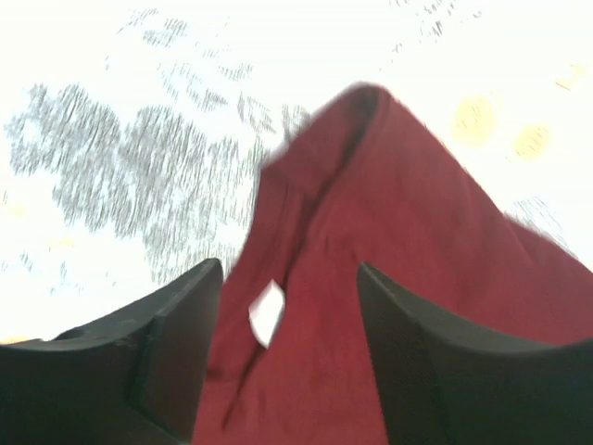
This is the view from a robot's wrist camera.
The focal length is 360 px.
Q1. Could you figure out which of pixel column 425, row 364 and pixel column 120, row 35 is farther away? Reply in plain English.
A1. In terms of distance to the camera, between pixel column 425, row 364 and pixel column 120, row 35 the larger belongs to pixel column 120, row 35.

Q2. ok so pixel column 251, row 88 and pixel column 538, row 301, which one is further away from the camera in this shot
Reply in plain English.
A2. In terms of distance to the camera, between pixel column 251, row 88 and pixel column 538, row 301 the larger belongs to pixel column 538, row 301.

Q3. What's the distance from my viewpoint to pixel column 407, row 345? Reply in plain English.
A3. The distance between the lens and pixel column 407, row 345 is 8.9 cm.

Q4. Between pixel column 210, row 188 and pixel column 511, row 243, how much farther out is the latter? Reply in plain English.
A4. Depth-wise, pixel column 511, row 243 exceeds pixel column 210, row 188 by 4.0 cm.

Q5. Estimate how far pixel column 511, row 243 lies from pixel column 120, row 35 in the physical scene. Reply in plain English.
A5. The distance separating pixel column 120, row 35 and pixel column 511, row 243 is roughly 24.7 cm.

